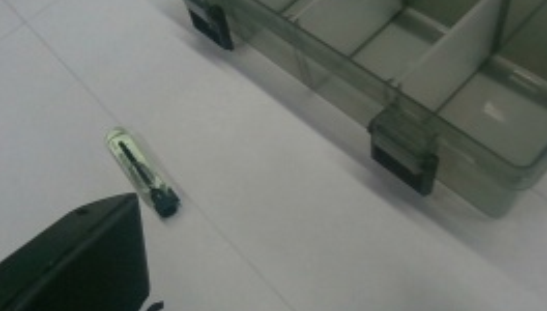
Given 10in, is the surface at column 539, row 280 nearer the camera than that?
Yes
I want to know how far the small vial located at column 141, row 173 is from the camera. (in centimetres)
19.6cm
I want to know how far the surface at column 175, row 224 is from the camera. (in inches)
7.3in
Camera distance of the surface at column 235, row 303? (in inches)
6.4in
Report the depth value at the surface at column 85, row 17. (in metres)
0.268m
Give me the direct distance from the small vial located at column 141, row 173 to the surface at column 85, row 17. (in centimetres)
12.0cm
